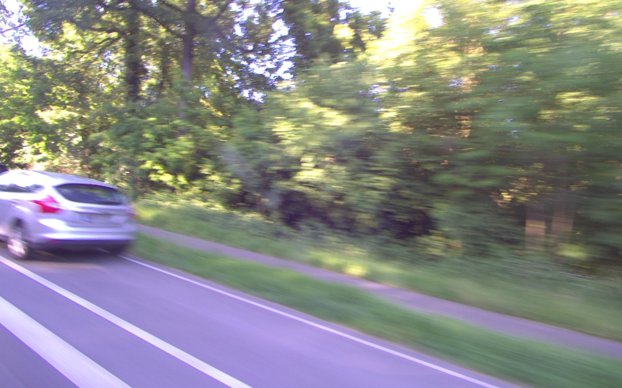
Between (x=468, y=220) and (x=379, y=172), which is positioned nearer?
(x=468, y=220)

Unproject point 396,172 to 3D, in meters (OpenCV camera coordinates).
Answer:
(2.60, -0.62, 10.24)

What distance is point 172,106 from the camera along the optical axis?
58.4ft

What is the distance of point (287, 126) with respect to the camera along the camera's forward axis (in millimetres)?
11719

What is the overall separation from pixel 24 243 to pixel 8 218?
2.54ft

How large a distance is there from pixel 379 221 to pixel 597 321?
226 inches

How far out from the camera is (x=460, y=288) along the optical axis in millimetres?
7581

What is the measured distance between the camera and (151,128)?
16091 millimetres

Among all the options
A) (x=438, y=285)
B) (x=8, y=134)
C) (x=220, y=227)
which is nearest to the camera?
(x=438, y=285)

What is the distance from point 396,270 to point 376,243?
1598 mm

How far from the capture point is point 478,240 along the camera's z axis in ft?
31.0

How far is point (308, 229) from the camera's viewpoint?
1214 centimetres

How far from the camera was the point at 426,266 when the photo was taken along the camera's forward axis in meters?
9.74

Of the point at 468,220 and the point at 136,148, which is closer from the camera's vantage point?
the point at 468,220

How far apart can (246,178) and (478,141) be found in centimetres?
788

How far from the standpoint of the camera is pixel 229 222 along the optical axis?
13.5 metres

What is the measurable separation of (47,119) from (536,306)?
30187 millimetres

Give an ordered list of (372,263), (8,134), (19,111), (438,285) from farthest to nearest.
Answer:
(8,134)
(19,111)
(372,263)
(438,285)

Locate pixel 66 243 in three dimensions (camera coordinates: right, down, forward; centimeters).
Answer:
(-390, 76, 536)

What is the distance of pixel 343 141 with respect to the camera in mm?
10596

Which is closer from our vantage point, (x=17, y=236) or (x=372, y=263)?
(x=17, y=236)

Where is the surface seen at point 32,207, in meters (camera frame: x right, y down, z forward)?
(-4.49, 0.21, 5.45)

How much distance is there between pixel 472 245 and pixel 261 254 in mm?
6391
